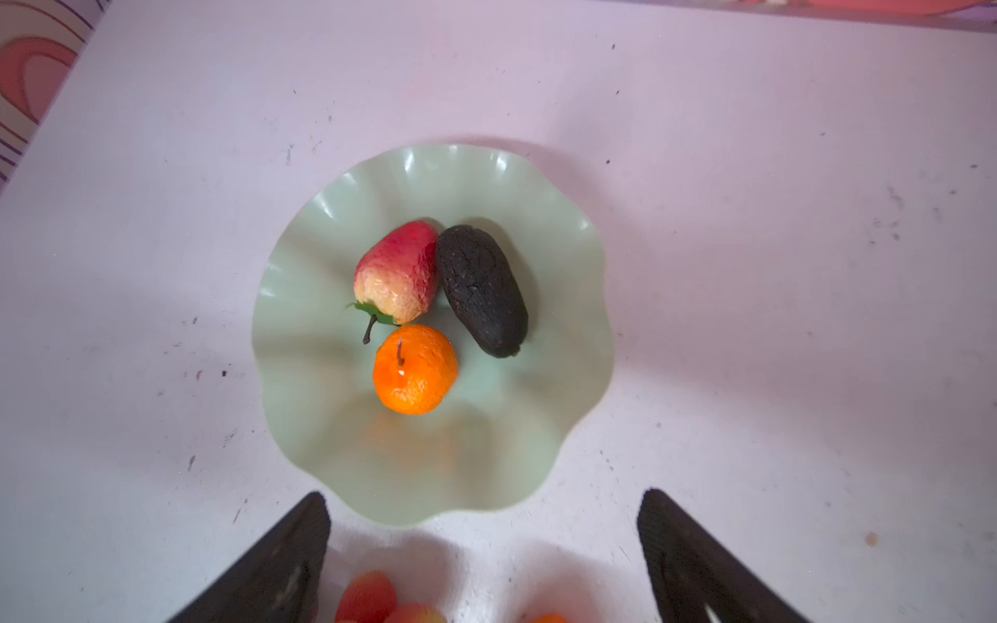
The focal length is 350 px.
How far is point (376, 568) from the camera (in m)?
0.243
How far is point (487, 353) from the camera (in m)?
0.264
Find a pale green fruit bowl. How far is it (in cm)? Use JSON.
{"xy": [465, 457], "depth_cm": 21.1}
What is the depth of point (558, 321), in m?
0.231
